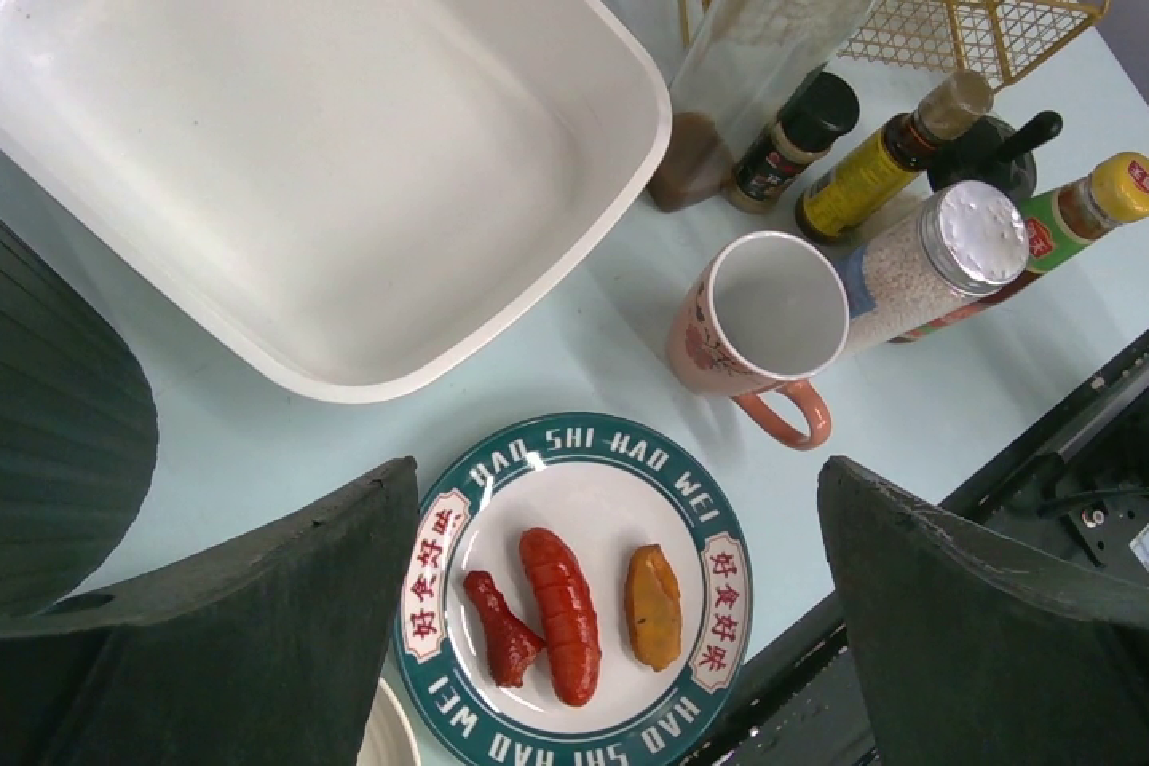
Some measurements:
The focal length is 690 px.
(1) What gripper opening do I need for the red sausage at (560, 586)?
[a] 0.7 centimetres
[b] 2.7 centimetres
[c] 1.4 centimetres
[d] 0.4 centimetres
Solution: b
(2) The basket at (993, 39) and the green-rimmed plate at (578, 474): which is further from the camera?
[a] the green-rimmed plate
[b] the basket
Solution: b
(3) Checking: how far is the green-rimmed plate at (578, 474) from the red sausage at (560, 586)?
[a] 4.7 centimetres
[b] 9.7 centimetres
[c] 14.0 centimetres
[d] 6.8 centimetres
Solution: d
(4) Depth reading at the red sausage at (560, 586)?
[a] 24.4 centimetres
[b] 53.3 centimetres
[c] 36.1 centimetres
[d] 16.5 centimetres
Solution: c
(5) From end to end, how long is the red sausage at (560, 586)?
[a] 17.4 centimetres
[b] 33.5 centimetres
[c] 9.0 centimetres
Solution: c
